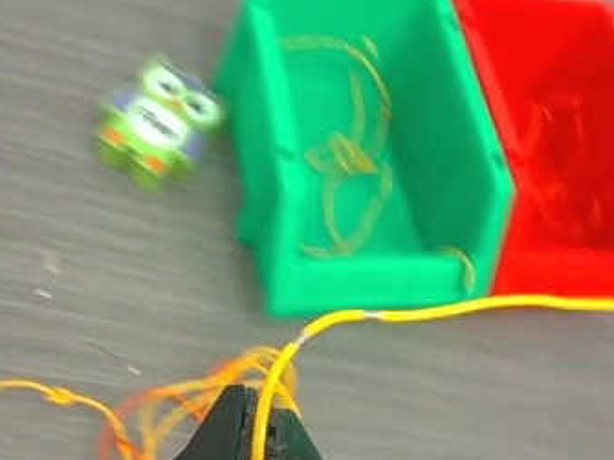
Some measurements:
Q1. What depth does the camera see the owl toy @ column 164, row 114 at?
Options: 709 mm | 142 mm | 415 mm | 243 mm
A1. 415 mm

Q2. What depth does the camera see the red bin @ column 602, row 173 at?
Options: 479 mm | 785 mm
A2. 479 mm

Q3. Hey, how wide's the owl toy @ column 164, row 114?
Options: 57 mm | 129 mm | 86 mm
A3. 57 mm

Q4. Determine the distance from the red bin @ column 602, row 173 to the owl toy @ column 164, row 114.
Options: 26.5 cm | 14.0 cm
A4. 26.5 cm

